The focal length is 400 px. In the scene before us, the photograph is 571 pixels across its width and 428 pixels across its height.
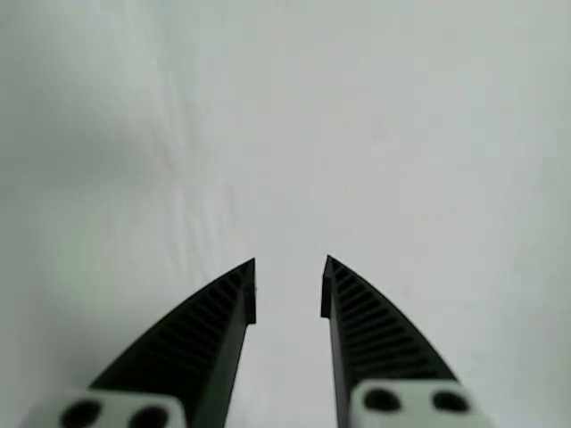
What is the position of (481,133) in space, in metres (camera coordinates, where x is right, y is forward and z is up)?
(0.110, 0.226, 0.045)

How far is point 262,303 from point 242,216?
0.06 m

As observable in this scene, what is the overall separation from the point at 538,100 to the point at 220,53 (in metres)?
0.18

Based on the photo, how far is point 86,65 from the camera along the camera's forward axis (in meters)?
0.23

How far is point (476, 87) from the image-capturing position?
221 mm

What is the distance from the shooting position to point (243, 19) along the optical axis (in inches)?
8.61

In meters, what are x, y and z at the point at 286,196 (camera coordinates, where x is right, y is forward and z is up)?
(0.001, 0.234, 0.010)

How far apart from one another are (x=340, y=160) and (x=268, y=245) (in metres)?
0.07

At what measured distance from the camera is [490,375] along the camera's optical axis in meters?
0.25

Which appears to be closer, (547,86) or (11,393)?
(547,86)

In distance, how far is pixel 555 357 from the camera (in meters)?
0.24

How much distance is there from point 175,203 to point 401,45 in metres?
0.15

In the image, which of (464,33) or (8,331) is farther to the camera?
(8,331)

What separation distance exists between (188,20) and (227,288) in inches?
6.62

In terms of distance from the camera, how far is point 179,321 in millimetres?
99

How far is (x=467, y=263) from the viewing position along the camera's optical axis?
0.24 metres

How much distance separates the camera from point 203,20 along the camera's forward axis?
22.0cm

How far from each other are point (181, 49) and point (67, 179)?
103 millimetres

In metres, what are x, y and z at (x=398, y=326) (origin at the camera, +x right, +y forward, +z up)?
(0.027, 0.096, -0.027)

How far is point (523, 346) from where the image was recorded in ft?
0.80
